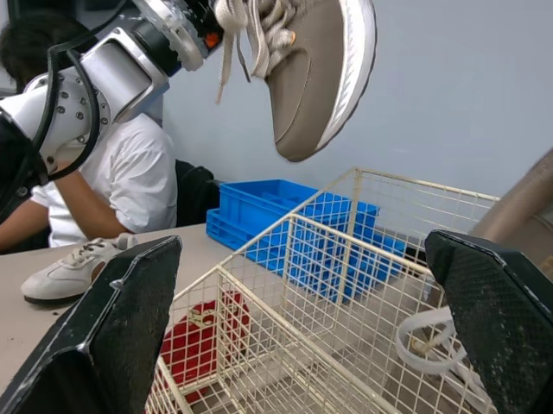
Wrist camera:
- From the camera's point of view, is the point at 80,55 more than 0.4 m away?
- No.
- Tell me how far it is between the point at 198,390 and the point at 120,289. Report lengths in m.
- About 0.28 m.
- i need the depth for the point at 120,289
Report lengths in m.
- About 0.07 m.
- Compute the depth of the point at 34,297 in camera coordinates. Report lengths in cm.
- About 44 cm.
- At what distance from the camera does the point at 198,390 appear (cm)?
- About 30 cm.
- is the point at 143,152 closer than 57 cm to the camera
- No.
